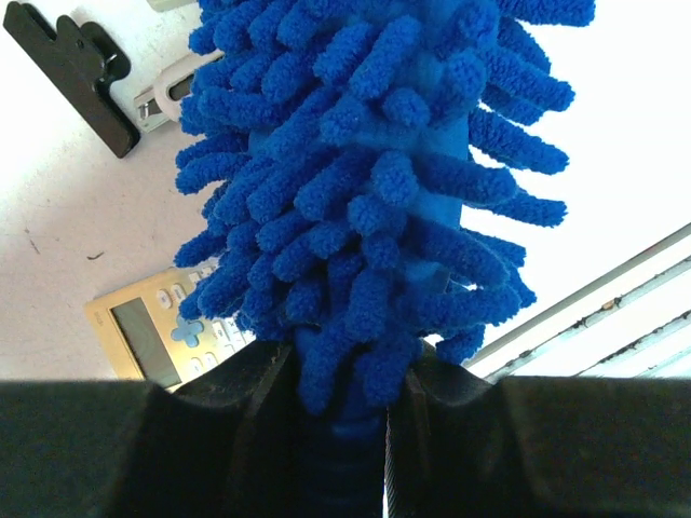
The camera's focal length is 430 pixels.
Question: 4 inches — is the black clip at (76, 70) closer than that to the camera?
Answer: no

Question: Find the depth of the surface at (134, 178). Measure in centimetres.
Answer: 25.9 centimetres

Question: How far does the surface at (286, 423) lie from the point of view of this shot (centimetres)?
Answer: 8.9 centimetres

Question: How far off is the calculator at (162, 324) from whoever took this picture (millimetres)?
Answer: 257 millimetres

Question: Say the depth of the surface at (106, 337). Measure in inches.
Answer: 10.3 inches

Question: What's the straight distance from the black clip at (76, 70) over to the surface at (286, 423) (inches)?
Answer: 9.8 inches

